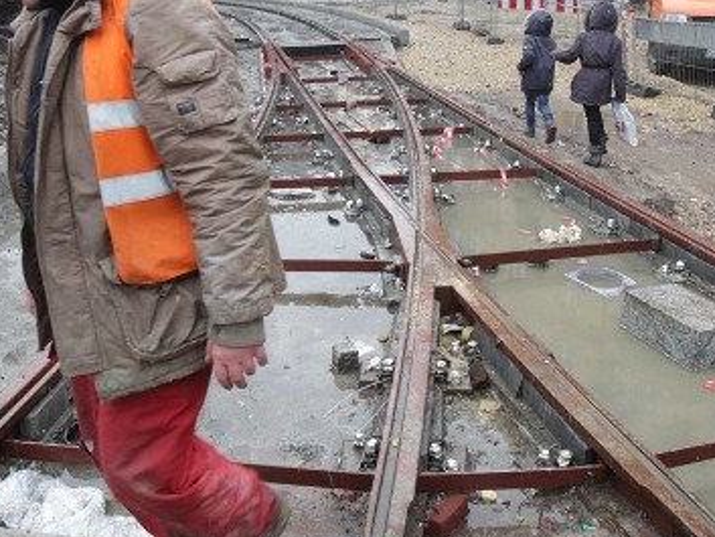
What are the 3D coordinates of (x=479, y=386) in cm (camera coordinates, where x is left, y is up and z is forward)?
(-59, -56, 404)

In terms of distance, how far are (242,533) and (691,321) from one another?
2837mm

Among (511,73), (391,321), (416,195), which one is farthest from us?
(511,73)

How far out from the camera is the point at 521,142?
8045 millimetres

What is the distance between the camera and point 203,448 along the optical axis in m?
2.38

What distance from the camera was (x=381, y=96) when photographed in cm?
1093

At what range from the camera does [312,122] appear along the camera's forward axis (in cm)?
979

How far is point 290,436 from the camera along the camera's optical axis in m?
3.77

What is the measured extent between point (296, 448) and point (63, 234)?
6.22 ft

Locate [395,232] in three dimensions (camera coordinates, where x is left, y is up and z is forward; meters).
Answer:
(-0.26, 0.26, 5.66)

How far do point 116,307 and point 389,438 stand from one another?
4.80 ft

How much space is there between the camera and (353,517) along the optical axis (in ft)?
9.95

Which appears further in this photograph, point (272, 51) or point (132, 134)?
point (272, 51)

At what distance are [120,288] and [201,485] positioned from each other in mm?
600

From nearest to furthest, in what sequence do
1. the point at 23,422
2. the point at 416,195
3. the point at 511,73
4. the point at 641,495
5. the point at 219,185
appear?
the point at 219,185 → the point at 641,495 → the point at 23,422 → the point at 416,195 → the point at 511,73

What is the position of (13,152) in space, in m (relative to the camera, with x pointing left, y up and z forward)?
(0.90, 0.31, 2.15)

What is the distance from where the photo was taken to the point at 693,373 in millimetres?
4262

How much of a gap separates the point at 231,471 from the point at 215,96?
110 centimetres

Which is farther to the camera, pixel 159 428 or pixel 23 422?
pixel 23 422

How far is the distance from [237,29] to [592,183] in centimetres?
1460

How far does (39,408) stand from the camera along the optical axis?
141 inches

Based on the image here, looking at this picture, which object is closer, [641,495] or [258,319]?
[258,319]

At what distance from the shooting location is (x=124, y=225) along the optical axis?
6.47ft
